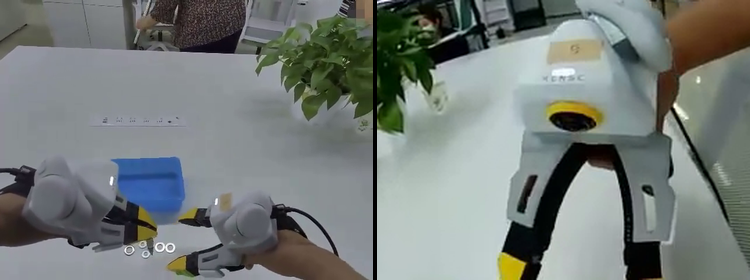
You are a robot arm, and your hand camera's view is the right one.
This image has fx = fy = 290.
[request] is the camera less than 20 cm away from the surface at (666, 50)
[reply] Yep
[request] is the camera less than 11 cm away from the surface at (517, 237)
[reply] Nope
[request] is the camera less than 40 cm away from the surface at (427, 40)
[reply] Nope
[request] is the camera less than 70 cm away from the surface at (731, 110)
[reply] Yep
[request] is the camera less than 30 cm away from the surface at (464, 112)
[reply] Nope
[request] is the camera less than 8 cm away from the surface at (648, 96)
[reply] Nope
